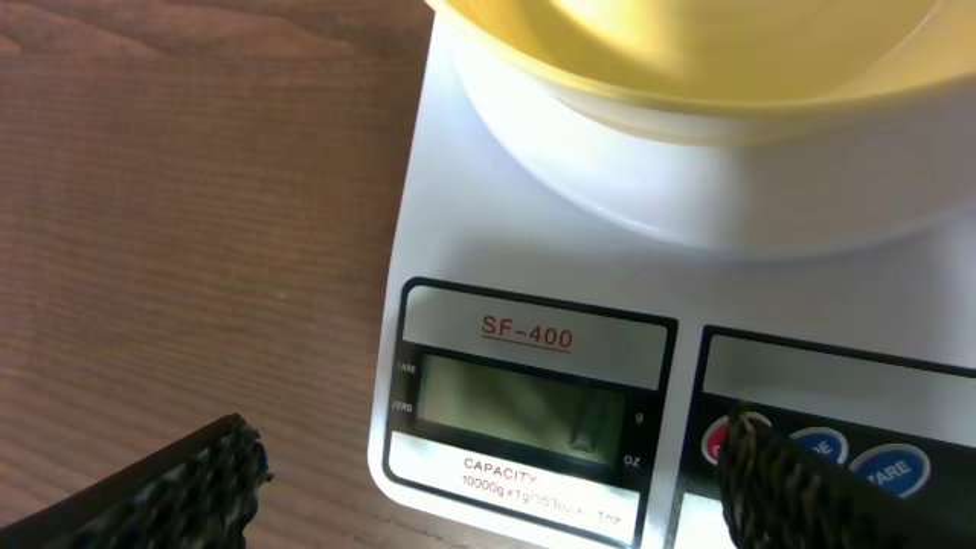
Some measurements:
In its own frame, the gripper should go toward the small round pale yellow-green bowl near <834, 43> by 6.6 centimeters right and 7.1 centimeters up.
Straight-line range from the fingertips to the display near <557, 417>: 3.0 centimeters.
The left/right gap between the gripper fingers and the white rounded digital kitchen scale near <581, 337> measures 2.2 centimeters right.
In the wrist view, the vertical jog that puts the tool tip in line with the white rounded digital kitchen scale near <581, 337> is 0.7 centimeters up.
